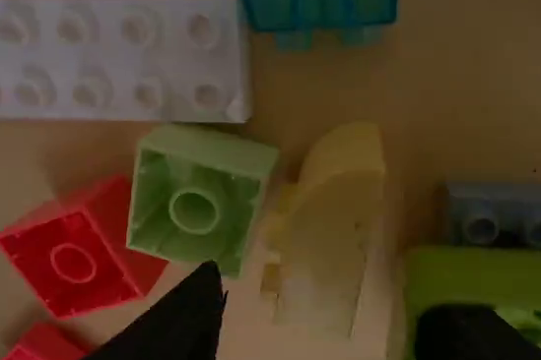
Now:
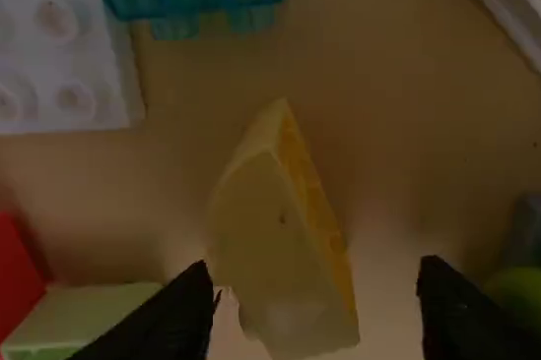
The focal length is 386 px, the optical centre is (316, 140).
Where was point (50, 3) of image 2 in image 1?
[199, 16]
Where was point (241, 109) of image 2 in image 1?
[340, 114]
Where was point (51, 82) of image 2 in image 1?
[189, 80]
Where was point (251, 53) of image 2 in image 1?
[355, 67]
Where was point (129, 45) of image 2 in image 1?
[254, 54]
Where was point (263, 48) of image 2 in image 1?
[366, 64]
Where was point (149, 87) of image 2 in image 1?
[264, 89]
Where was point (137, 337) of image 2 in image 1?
on the gripper
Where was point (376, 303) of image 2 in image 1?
hidden
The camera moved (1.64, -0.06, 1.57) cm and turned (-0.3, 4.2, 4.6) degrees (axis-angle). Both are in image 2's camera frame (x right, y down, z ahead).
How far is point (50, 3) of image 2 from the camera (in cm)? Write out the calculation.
In image 1: (199, 16)
Lens distortion: small
Without the rotation = (199, 16) rotated by (0.3, -4.2, -4.6) degrees = (157, 22)
Disparity in x = 157 - 50 = 107 px
Pixels from centre = 157 - 316 = -159 px
Depth = (focal length * move right - pixels from centre * move ahead) / disparity = (386 * 1.64 - (-159) * 1.57) / 107 = (633.04 - (-249.63)) / 107 = 882.67 / 107 = 8.2 cm
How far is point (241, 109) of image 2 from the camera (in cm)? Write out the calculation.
In image 1: (340, 114)
Lens distortion: small
Without the rotation = (340, 114) rotated by (0.3, -4.2, -4.6) degrees = (309, 111)
Disparity in x = 309 - 241 = 68 px
Pixels from centre = 309 - 316 = -7 px
Depth = (focal length * move right - pixels from centre * move ahead) / disparity = (386 * 1.64 - (-7) * 1.57) / 68 = (633.04 - (-10.99)) / 68 = 644.03 / 68 = 9.5 cm
